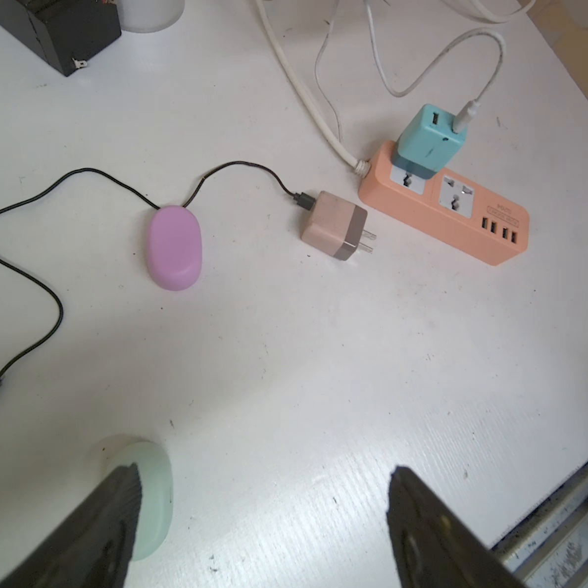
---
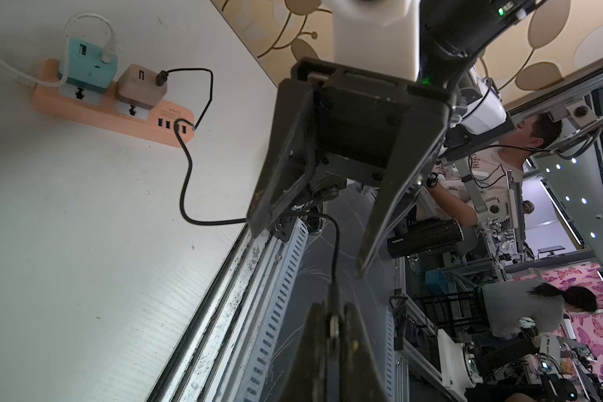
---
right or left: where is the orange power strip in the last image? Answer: Left.
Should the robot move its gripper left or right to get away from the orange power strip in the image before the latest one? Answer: Left.
